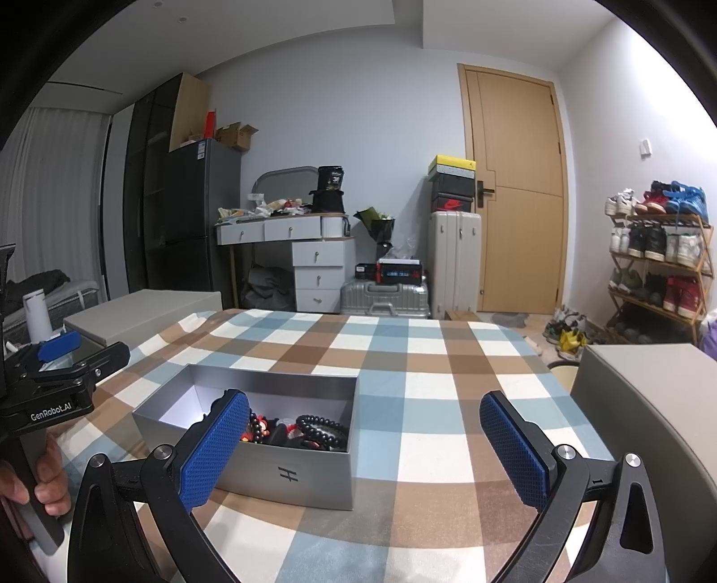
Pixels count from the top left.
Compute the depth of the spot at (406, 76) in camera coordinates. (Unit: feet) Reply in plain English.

It's 5 feet away.

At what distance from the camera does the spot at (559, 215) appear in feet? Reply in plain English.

Looks like 6 feet.

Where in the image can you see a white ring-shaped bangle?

I can't tell, because I don't see any white ring-shaped bangle.

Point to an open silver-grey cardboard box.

(287, 475)

